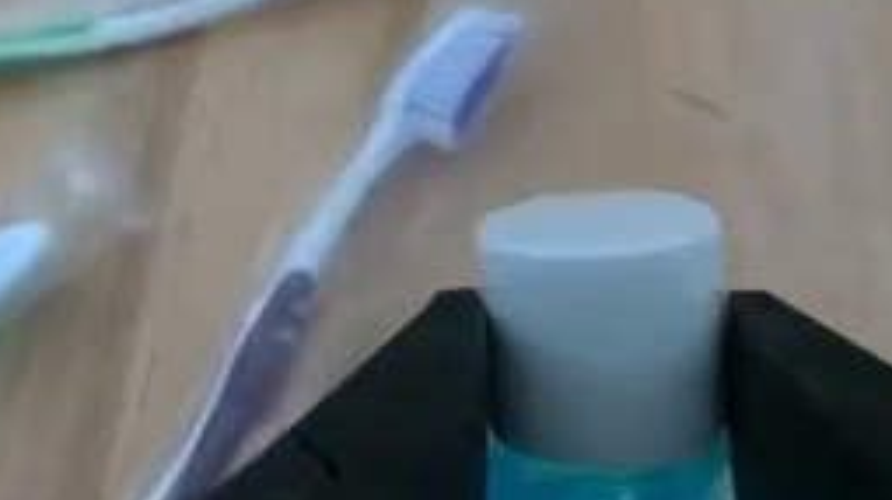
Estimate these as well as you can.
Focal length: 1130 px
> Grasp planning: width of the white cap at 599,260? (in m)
0.019
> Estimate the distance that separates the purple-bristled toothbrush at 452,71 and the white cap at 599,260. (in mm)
127
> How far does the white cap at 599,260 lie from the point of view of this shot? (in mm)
92
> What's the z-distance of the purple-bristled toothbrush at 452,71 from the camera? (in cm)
21.6
